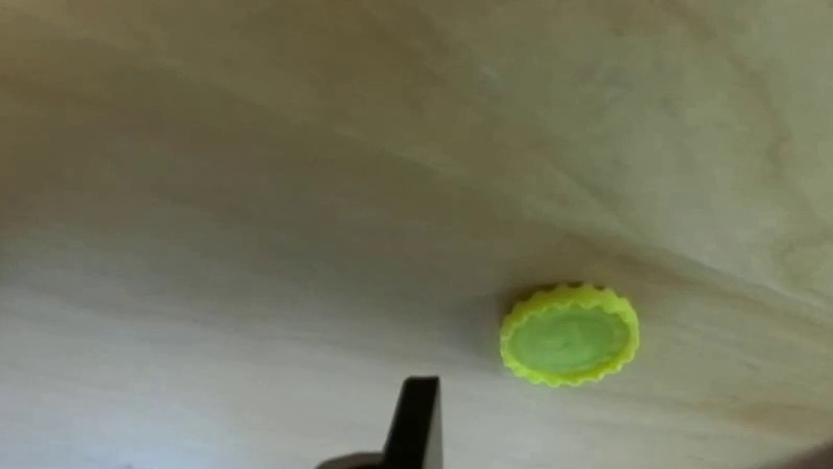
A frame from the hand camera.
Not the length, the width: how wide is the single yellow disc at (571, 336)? About 3.2 centimetres.
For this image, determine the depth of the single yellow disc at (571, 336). About 17.3 centimetres.
